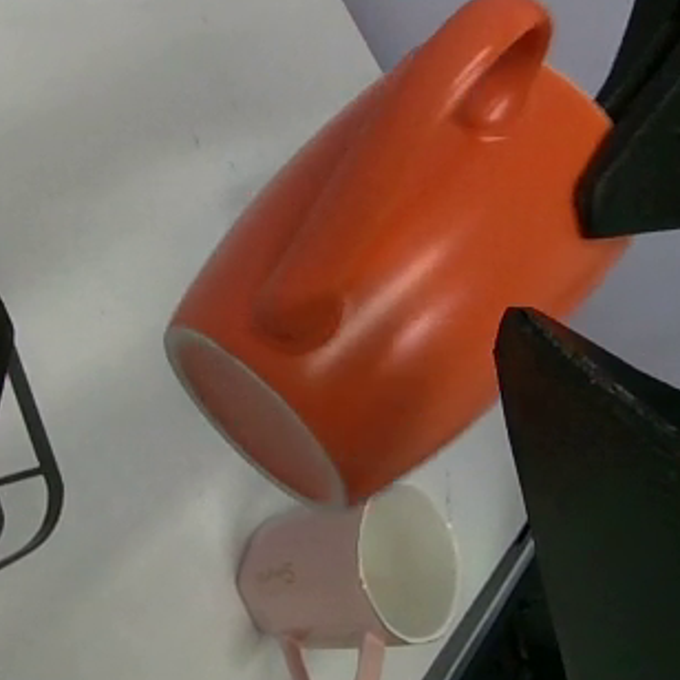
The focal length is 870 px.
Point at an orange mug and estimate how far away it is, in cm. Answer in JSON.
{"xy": [431, 237], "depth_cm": 18.1}
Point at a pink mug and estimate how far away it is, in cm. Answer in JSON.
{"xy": [354, 590], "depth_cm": 43.0}
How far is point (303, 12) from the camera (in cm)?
80.2
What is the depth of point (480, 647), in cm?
61.6
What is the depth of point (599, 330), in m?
0.85
